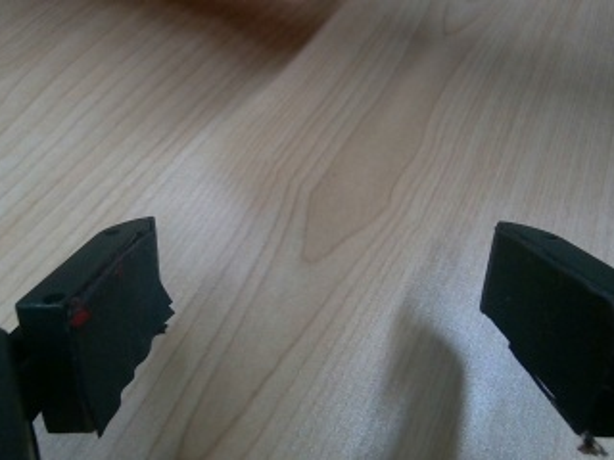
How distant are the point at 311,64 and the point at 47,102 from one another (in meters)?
0.10

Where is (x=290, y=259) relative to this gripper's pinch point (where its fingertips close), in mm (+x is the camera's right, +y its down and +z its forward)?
(-8, 1, 5)

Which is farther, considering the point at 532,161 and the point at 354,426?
the point at 532,161

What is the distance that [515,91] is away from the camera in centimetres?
16.7

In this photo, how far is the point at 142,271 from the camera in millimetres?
79

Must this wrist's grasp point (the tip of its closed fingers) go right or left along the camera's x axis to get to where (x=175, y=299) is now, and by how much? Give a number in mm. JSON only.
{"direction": "left", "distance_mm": 38}

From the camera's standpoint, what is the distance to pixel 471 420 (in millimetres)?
101

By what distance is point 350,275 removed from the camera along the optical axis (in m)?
0.12

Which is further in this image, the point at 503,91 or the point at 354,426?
the point at 503,91

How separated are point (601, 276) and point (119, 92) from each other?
0.15m

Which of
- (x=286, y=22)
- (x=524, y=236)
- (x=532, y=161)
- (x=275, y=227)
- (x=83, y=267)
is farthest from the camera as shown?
(x=286, y=22)

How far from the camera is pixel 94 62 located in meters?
0.15

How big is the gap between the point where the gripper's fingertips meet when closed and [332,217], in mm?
18

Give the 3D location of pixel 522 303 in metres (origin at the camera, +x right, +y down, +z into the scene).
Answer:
(0.043, 0.015, 0.086)

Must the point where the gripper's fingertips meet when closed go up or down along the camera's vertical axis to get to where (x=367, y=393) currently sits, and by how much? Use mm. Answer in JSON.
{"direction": "down", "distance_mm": 32}

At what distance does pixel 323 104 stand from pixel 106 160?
0.255 ft

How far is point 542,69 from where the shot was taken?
0.18 meters

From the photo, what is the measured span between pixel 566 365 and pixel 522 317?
13mm

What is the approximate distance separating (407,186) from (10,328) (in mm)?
120

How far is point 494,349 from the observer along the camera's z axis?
111mm

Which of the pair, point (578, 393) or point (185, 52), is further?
point (185, 52)

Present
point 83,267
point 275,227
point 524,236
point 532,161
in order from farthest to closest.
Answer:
point 532,161 → point 275,227 → point 524,236 → point 83,267

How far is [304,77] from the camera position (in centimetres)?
16.1

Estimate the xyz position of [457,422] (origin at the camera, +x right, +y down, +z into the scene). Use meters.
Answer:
(0.035, 0.046, 0.100)

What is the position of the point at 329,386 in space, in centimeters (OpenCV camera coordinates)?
(0.5, 3.8, 10.2)

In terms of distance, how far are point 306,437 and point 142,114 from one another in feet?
0.38

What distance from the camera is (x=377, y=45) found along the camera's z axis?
0.17 metres
